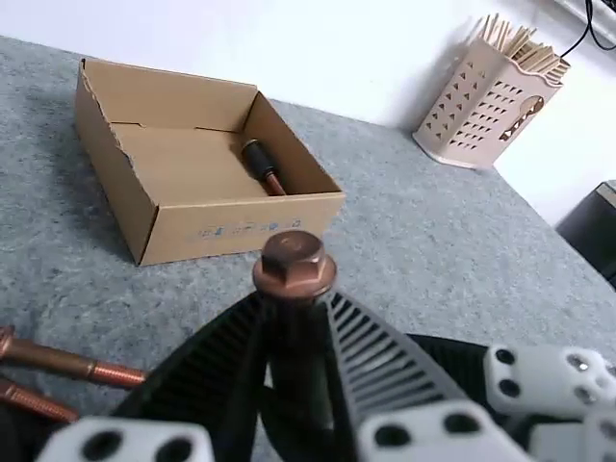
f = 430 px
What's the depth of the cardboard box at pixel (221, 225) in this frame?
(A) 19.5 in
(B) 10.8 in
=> B
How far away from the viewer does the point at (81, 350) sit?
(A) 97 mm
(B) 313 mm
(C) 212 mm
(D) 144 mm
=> C
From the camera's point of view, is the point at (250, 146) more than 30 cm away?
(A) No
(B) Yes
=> B
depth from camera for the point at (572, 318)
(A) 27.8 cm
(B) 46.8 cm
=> B
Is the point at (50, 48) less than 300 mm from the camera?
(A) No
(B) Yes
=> A
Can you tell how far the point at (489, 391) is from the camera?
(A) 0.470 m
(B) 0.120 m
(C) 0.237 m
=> B
